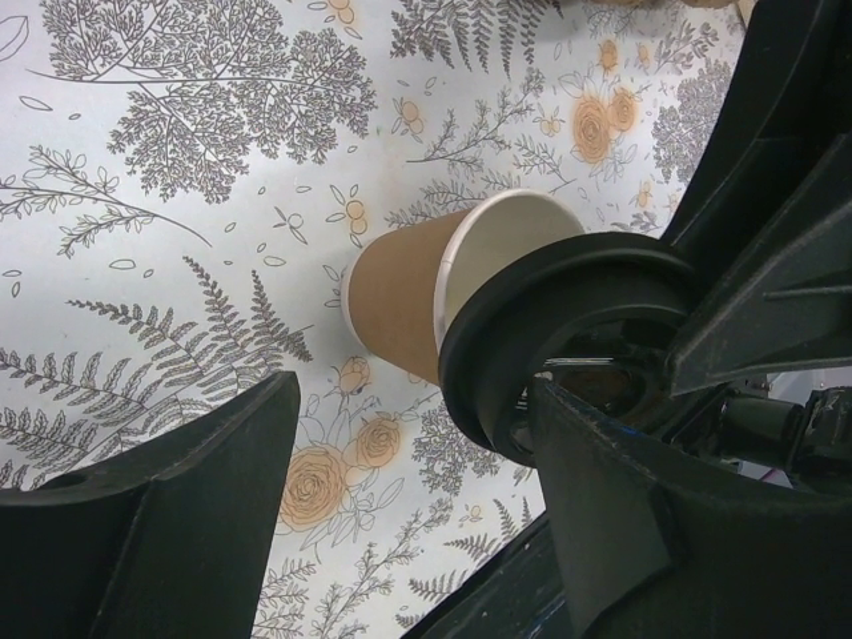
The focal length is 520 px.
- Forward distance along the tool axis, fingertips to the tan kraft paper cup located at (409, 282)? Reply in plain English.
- 0.049 m in the pointing direction.
